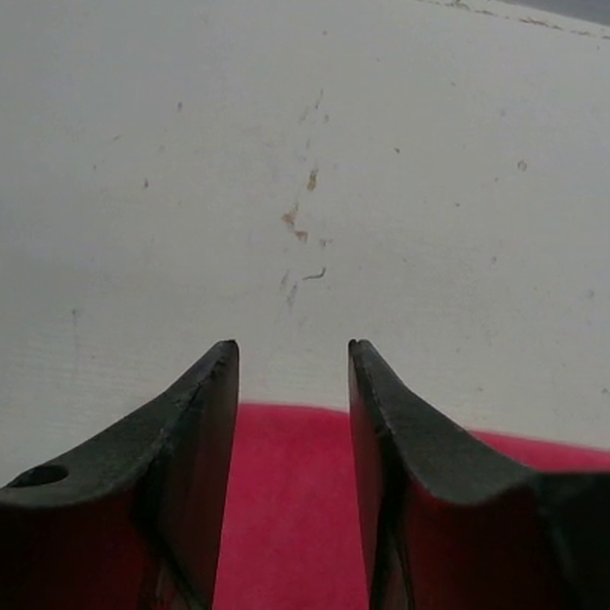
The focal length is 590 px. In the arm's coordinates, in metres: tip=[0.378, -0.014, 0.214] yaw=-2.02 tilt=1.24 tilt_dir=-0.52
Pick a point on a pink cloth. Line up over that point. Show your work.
Pink cloth: at (289, 545)
Spot straight below the gripper: (238, 429)
Gap right in the picture ≈ 0.030 m
Gap up in the picture ≈ -0.059 m
Picture right, in the arm's axes = (cos(yaw), sin(yaw)) = (cos(-2.02), sin(-2.02)) = (-0.434, -0.901)
Picture up, in the arm's axes = (-sin(yaw), cos(yaw)) = (0.901, -0.434)
Move = gap right × picture right + gap up × picture up = 0.030 × (-0.434, -0.901) + (-0.059) × (0.901, -0.434) = (-0.066, -0.001) m
Goal = tip + move = (0.378, -0.014) + (-0.066, -0.001) = (0.312, -0.015) m
Length of the move = √((-0.066)² + (-0.001)²) = 0.066 m
Lined up already (within 0.02 m)? 0.066 ≥ 0.02, so no
